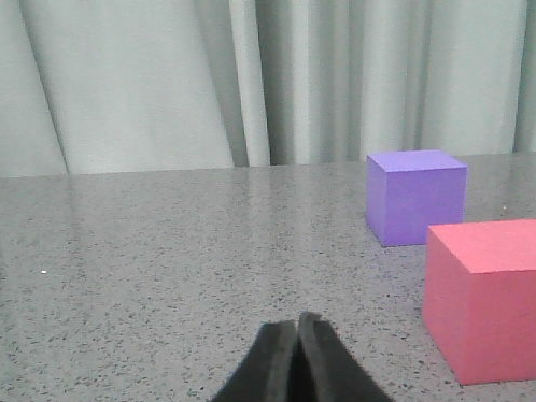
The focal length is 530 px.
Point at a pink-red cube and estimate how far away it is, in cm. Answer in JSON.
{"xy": [512, 290], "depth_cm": 23.2}
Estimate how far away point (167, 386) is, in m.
0.256
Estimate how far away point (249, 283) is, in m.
0.355
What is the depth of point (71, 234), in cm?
45.2
